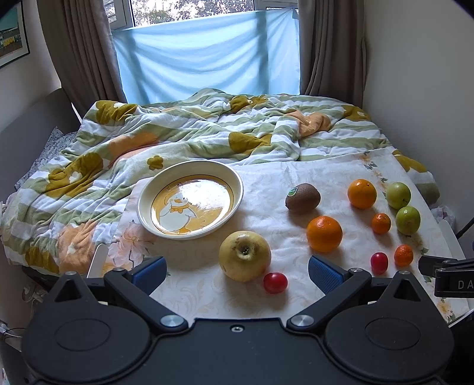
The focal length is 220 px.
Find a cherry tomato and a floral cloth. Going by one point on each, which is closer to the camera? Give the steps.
Cherry tomato: pixel (275, 282), depth ≈ 27.4 cm
Floral cloth: pixel (266, 184), depth ≈ 43.0 cm
Comparison: 27.4 < 43.0
Closer: cherry tomato
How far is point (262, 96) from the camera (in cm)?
118.8
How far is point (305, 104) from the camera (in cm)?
112.0
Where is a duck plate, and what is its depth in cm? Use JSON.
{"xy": [189, 204], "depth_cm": 40.4}
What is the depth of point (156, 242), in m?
0.355
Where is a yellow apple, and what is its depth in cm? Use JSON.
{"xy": [245, 256], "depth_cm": 27.1}
